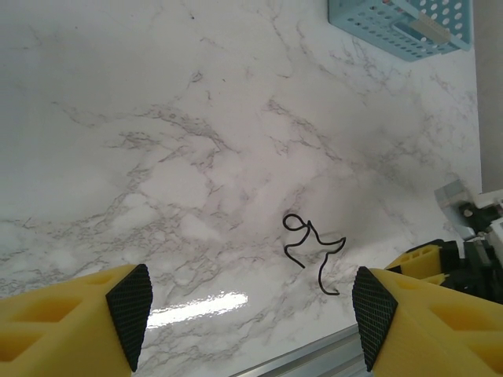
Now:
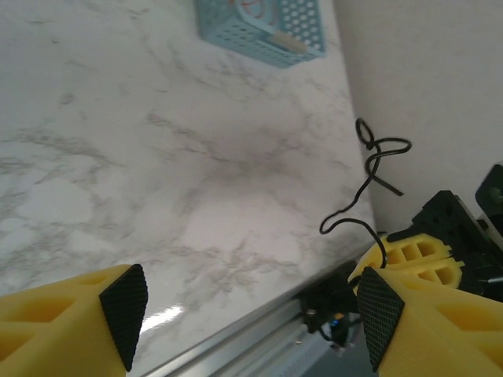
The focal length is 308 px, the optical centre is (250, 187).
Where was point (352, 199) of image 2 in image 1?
hidden
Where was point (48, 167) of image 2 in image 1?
[172, 146]
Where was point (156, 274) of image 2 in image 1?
[257, 272]
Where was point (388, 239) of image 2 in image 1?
moved
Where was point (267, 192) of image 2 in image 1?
[376, 199]
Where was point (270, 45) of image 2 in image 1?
[406, 33]
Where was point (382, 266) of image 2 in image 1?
moved
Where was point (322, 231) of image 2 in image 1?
hidden
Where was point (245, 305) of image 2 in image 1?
[338, 320]
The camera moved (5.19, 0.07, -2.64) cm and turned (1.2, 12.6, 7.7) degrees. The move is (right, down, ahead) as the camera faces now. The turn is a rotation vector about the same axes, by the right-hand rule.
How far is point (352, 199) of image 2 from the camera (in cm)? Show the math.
In image 1: hidden, so can't triangulate
Depth by eye ≈ 67.6 cm
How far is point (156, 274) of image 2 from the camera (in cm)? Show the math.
In image 1: (257, 272)
Lens distortion: small
Corrected for the turn = (257, 272) rotated by (-1.2, -12.6, -7.7) degrees = (201, 283)
Parallax in x = 201 − 156 = 45 px
Pixels from centre = 201 − 250 = -49 px
Depth = (focal length × move right − pixels from centre × move ahead) / parallax = (308 × 5.19 − (-49) × (-2.64)) / 45 = (1598.52 − 129.36) / 45 = 1469.16 / 45 = 32.6 cm
